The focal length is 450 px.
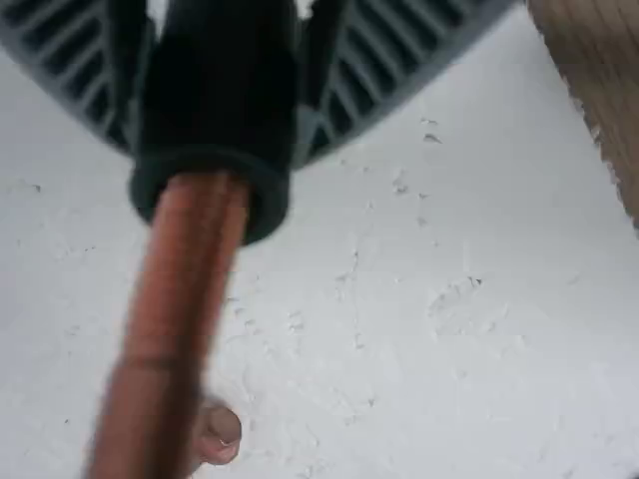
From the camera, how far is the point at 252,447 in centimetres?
21.7

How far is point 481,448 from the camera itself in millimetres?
212

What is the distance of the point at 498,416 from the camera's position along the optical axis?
0.709 feet

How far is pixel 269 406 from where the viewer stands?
0.224 m

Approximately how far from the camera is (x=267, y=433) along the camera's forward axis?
0.220 m

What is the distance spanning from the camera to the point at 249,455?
21.6 cm

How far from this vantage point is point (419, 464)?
21.2 cm

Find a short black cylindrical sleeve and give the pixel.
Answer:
(214, 129)

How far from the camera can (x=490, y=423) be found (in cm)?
21.6
